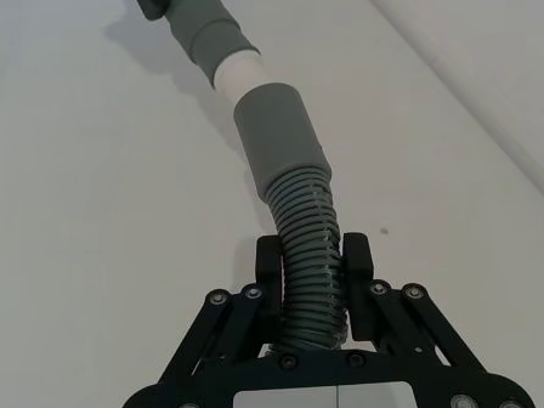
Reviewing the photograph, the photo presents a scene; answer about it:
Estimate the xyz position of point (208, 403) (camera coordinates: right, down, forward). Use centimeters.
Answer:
(-1.4, 4.3, 10.4)

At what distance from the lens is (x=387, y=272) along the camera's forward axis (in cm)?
26.8

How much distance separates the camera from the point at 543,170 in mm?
340

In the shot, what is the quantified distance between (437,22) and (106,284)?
33.3 centimetres

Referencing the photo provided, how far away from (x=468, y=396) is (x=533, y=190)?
272 millimetres

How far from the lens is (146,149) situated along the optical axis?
28.7 cm

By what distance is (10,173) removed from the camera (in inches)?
10.32

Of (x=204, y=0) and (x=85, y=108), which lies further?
(x=85, y=108)

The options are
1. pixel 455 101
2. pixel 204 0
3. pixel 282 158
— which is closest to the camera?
pixel 282 158

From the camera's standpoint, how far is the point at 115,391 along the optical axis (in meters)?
0.208

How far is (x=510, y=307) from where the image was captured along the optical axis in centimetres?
26.8

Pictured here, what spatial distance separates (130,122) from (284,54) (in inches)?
5.22

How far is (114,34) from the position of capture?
0.339m

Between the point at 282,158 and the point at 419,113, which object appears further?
the point at 419,113

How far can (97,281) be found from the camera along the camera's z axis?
23.6cm

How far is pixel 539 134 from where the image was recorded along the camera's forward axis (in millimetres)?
343

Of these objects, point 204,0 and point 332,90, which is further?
point 332,90

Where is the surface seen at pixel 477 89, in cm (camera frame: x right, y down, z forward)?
(16.6, -9.3, 37.6)

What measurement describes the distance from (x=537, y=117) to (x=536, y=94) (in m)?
0.017

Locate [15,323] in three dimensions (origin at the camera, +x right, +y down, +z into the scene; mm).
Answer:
(-115, 54, 218)

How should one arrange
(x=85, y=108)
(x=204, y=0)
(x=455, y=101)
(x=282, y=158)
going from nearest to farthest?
(x=282, y=158) < (x=204, y=0) < (x=85, y=108) < (x=455, y=101)

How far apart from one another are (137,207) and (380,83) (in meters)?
0.208

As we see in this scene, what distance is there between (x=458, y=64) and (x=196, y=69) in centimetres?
21.5
